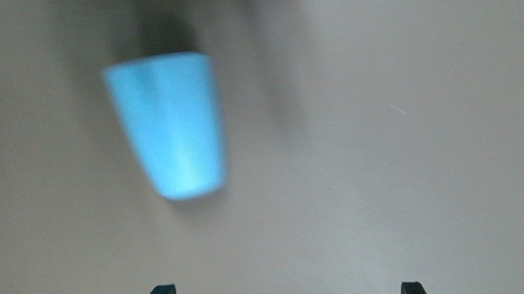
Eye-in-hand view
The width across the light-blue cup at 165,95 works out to 7.5 cm.
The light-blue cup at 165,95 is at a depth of 28.6 cm.
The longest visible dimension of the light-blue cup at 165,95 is 11.8 cm.
